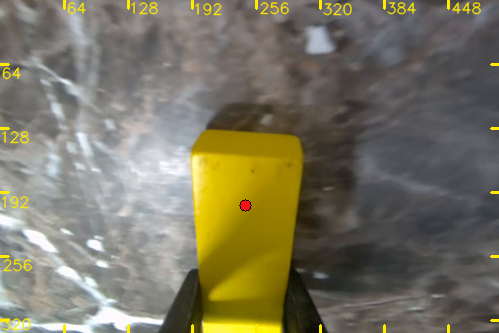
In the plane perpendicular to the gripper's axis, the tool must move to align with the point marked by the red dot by 0.1 cm right and 4.2 cm up.
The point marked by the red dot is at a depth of 6.9 cm.
